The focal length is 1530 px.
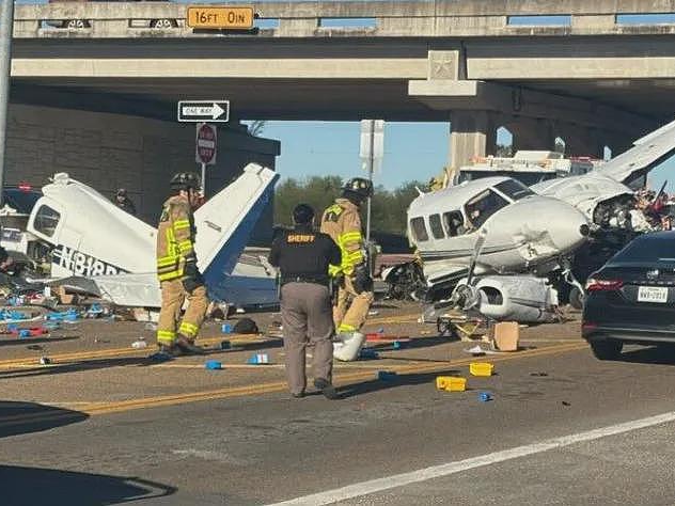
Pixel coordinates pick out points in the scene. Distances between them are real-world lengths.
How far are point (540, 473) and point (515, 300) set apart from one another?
1047 cm

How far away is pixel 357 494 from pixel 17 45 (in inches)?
1536

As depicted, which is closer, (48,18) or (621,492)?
(621,492)

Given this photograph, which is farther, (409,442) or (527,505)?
(409,442)

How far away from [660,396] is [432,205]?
10.3m

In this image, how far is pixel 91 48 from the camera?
147 ft

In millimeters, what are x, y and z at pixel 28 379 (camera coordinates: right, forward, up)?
(-2759, 13654, -1129)

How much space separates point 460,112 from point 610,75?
546cm

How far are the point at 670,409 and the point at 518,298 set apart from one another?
744 centimetres

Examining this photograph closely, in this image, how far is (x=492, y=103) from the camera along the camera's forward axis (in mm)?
42873

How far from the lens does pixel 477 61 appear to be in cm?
4200

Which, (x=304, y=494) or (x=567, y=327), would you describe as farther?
(x=567, y=327)

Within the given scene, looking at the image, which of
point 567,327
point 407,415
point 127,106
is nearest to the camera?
point 407,415

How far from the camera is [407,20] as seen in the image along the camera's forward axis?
4133 cm

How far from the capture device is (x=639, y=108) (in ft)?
170

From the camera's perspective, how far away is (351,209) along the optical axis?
15.4 meters

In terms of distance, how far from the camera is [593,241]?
23792mm

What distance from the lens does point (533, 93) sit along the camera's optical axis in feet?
148

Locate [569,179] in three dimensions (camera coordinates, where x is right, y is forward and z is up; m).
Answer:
(3.82, 25.23, 1.20)

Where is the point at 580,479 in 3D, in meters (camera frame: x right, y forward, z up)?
(1.48, 9.31, -1.38)

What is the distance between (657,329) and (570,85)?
28.5 meters

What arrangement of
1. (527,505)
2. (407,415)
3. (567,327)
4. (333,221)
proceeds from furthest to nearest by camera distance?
(567,327), (333,221), (407,415), (527,505)

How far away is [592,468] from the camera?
971cm
